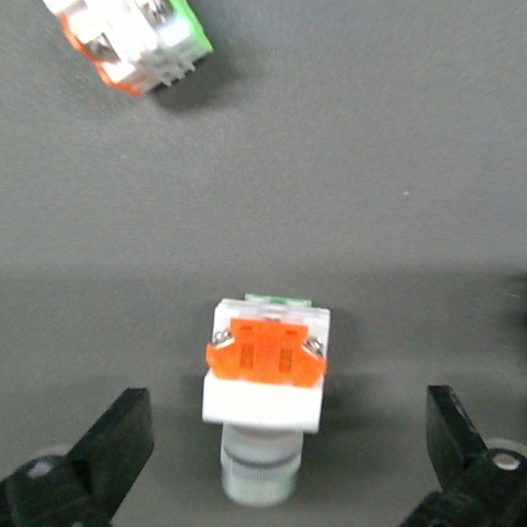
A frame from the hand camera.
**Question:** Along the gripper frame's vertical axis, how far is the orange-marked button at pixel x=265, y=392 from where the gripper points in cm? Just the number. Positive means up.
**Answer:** 1.7

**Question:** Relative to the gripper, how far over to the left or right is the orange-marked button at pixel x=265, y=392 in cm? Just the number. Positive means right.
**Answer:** -0.6

